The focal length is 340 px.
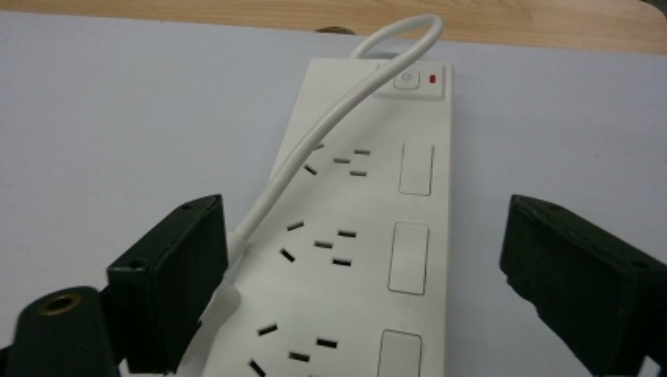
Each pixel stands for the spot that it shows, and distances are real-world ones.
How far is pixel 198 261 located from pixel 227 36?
24.5cm

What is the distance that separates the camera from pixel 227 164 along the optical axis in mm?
206

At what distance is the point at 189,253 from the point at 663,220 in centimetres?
20.4

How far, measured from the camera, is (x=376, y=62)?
0.20 meters

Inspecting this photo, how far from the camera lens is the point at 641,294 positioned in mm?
61

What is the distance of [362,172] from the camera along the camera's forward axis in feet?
0.53

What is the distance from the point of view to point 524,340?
0.14 meters

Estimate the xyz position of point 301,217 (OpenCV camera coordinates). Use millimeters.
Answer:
(-14, 13, 154)

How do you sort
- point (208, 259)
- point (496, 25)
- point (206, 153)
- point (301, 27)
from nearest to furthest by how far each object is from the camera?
point (208, 259) < point (206, 153) < point (496, 25) < point (301, 27)

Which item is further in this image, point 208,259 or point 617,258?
point 208,259

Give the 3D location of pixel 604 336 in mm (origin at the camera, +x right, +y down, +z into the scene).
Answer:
(54, 29, 67)

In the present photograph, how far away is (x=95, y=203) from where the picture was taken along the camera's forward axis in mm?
202

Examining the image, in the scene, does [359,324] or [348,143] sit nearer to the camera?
[359,324]

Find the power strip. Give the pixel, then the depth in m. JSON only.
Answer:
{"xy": [370, 236], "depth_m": 0.145}

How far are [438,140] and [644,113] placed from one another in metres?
0.13

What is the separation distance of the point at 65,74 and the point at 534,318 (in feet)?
1.18

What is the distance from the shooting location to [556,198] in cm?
17.1

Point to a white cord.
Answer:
(315,142)

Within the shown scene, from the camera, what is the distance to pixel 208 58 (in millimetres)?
263
